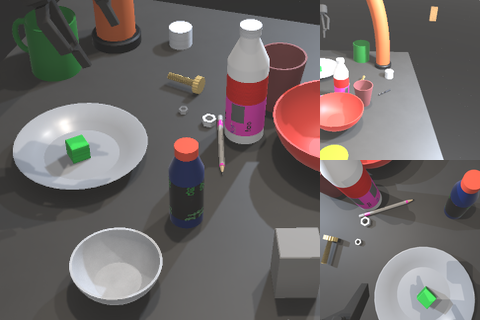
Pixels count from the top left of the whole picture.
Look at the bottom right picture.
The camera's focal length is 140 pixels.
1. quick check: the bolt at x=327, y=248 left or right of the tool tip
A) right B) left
B
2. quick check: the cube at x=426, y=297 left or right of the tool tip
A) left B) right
B
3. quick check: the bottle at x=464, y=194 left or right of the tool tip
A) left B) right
B
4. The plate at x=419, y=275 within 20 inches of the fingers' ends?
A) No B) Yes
B
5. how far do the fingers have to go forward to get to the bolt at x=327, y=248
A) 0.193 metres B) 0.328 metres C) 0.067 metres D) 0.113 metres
A
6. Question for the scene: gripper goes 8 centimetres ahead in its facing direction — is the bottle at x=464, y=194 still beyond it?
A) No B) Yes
B
